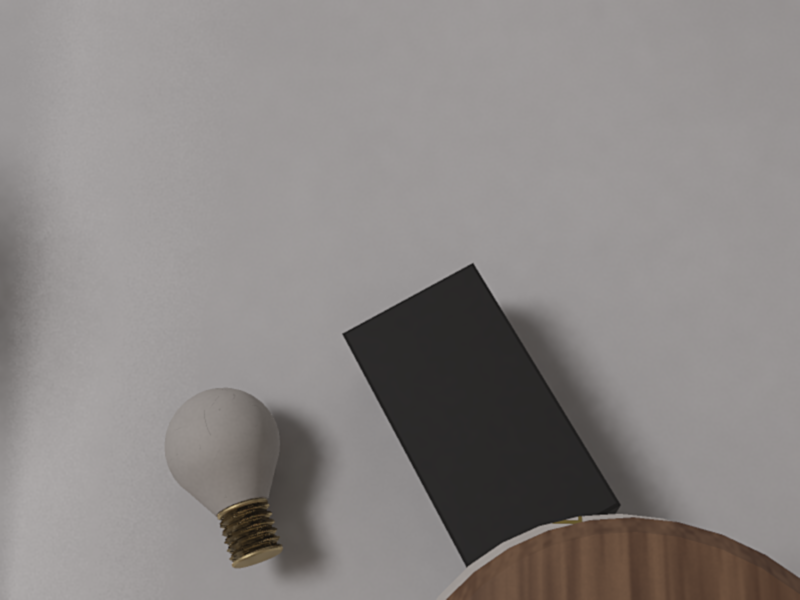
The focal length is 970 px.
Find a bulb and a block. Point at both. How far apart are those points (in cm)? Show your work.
Bulb: pixel (229, 467), depth: about 21.0 cm
Block: pixel (476, 416), depth: about 20.1 cm
Difference in the image plane: about 5.4 cm
Depth difference = 21.0 - 20.1 = 0.9 cm
Distance = sqrt(difference in the image plane^2 + depth difference^2) = sqrt(5.4^2 + 0.9^2) = 5.5 cm
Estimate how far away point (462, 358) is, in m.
0.21
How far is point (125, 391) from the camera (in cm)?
24.3
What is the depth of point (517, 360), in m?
0.20
